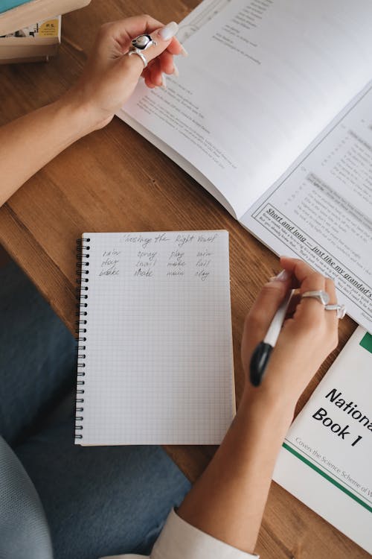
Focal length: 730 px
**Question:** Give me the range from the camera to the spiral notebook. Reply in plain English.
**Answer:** Depth: 27.4 inches.

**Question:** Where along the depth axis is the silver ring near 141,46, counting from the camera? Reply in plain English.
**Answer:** Around 27.9 inches.

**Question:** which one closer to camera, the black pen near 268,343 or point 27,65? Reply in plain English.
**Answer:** the black pen near 268,343

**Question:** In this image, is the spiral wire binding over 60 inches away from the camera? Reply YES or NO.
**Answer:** NO

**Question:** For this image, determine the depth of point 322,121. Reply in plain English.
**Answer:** It's roughly 29.7 inches from the lens.

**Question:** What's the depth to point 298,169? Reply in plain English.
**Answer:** Around 29.6 inches.

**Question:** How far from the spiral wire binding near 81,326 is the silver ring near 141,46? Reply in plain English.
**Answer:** roughly 11.0 inches

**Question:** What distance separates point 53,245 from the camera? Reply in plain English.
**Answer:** Somewhere near 28.6 inches.

